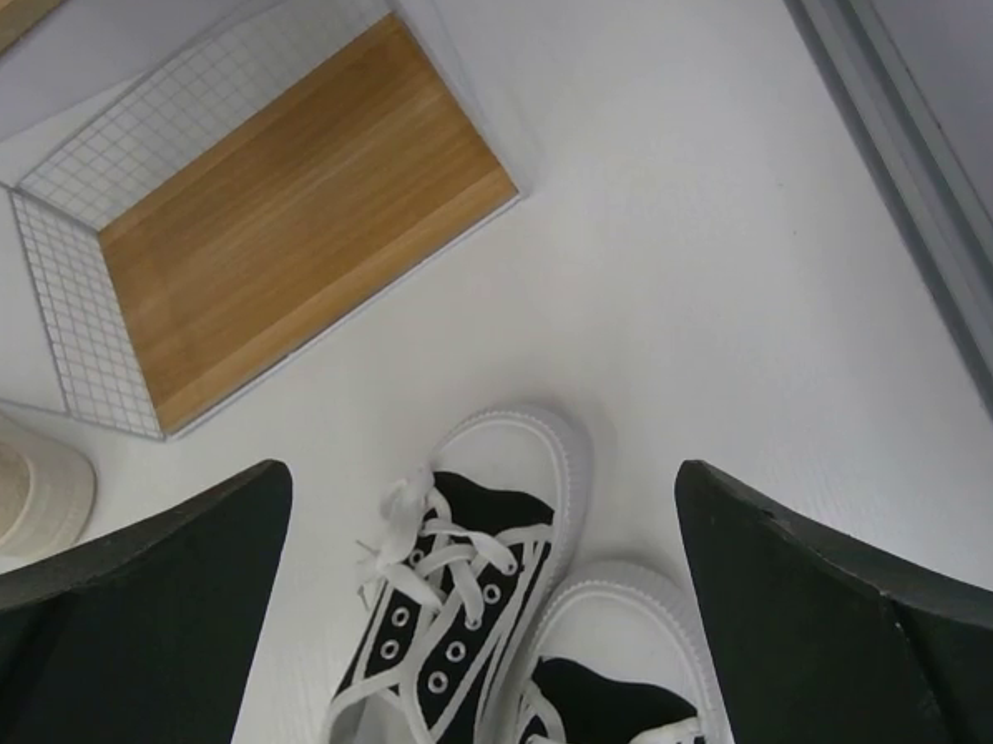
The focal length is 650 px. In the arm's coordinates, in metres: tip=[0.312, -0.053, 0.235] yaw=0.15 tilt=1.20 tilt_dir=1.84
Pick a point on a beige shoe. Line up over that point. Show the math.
Beige shoe: pixel (30, 485)
Going straight down, the gripper lands at: (607, 539)
Offset right in the picture ≈ -0.369 m
Offset up in the picture ≈ 0.039 m
Picture right, in the arm's axes = (cos(yaw), sin(yaw)) = (cos(0.15), sin(0.15)) = (0.989, 0.149)
Picture up, in the arm's axes = (-sin(yaw), cos(yaw)) = (-0.149, 0.989)
Move = offset right × picture right + offset up × picture up = -0.369 × (0.989, 0.149) + 0.039 × (-0.149, 0.989) = (-0.371, -0.016) m
Target = tip + move = (0.312, -0.053) + (-0.371, -0.016) = (-0.059, -0.069) m
Distance to move = √((-0.371)² + (-0.016)²) = 0.371 m
Already lined up (within 0.02 m)? 0.371 ≥ 0.02, so no
